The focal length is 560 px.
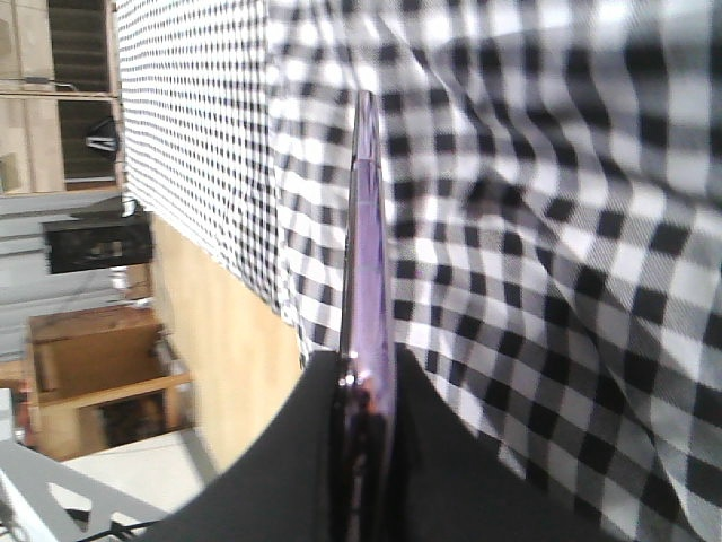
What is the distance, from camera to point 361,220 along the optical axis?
13.0 cm

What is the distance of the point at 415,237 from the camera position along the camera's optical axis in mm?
259

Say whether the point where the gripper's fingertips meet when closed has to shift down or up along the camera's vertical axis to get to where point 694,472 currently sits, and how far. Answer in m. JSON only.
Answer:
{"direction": "down", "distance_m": 0.031}

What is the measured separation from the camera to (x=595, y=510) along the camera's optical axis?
7.03 inches

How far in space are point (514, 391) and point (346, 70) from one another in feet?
0.520

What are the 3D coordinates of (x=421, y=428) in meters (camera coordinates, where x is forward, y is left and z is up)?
(0.085, -0.009, -0.027)

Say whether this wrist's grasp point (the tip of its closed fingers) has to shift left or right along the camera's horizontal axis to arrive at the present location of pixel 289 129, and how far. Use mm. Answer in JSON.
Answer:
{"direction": "left", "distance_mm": 38}

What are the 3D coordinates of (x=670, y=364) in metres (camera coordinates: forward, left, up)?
(0.163, -0.089, -0.032)

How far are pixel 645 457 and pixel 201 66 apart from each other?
698mm

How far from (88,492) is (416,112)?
529 millimetres

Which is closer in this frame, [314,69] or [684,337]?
[684,337]

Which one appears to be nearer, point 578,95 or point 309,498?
point 309,498

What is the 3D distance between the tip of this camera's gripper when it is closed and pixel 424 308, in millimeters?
142

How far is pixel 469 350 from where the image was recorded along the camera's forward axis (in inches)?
9.18

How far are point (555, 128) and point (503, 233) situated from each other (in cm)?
4.7

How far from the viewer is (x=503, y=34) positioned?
7.32 inches

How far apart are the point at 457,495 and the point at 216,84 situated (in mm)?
696

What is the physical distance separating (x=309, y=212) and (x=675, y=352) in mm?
179

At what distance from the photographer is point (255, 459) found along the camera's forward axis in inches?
2.98

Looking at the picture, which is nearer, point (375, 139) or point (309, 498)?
point (309, 498)

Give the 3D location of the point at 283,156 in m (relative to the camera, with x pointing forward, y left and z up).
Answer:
(0.316, 0.044, 0.056)

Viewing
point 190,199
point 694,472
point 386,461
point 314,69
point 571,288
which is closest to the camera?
point 386,461

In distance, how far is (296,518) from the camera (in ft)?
0.201

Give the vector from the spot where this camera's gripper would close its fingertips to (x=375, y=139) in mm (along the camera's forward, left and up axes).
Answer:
(44, -4, 64)

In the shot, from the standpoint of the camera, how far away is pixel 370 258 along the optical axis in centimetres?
11.9

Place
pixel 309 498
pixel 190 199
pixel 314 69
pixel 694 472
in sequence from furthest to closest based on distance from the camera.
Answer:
pixel 190 199 > pixel 314 69 > pixel 694 472 > pixel 309 498

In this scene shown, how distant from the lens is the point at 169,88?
2.884 feet
